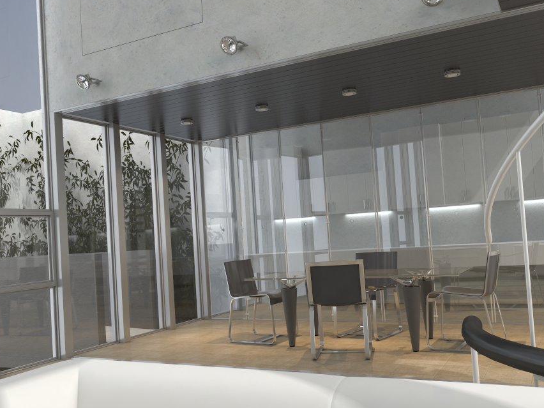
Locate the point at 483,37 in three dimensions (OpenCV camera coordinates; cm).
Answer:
(172, -136, 466)

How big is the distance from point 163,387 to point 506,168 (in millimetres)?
1672

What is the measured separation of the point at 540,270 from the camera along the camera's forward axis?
6423mm

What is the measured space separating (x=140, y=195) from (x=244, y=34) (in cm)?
317

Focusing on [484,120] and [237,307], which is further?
[237,307]

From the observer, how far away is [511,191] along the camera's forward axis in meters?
6.60

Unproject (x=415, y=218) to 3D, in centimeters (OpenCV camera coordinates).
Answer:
(180, 18, 708)

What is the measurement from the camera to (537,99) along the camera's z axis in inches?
255

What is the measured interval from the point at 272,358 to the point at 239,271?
1517 millimetres

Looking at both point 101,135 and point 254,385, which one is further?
point 101,135

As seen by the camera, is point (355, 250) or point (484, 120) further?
point (355, 250)

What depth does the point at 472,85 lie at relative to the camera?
20.5 feet

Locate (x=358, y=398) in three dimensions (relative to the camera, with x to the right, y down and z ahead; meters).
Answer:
(0.26, 0.58, 1.69)

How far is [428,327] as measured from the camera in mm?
5950

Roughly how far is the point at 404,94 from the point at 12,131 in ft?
14.0

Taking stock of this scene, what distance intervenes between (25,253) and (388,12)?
4235 millimetres

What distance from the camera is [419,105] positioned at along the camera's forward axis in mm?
7094

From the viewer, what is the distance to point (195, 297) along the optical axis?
8409mm

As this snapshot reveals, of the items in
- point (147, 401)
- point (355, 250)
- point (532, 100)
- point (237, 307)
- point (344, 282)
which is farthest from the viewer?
point (237, 307)

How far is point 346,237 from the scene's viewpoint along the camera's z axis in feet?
24.6

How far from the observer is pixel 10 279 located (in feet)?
18.5

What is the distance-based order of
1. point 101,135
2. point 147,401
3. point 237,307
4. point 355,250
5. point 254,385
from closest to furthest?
point 254,385
point 147,401
point 101,135
point 355,250
point 237,307

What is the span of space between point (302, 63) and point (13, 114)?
10.1ft
